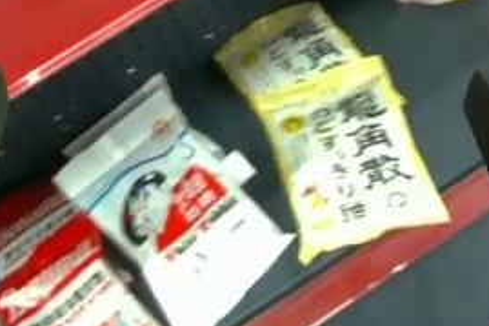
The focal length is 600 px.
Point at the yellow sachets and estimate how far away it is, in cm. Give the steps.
Pixel: (342, 152)
Opposite edges: (276, 153), (402, 98)
Size in the image = √((402 - 276)² + (153 - 98)²) = 137 px
Physical size ≈ 13.6 cm
Depth = focal length · physical size / size in the image = 600 · 13.6 / 137 = 59.6 cm
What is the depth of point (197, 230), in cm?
56.1
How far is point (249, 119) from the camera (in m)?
0.65
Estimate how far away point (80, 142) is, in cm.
67.8
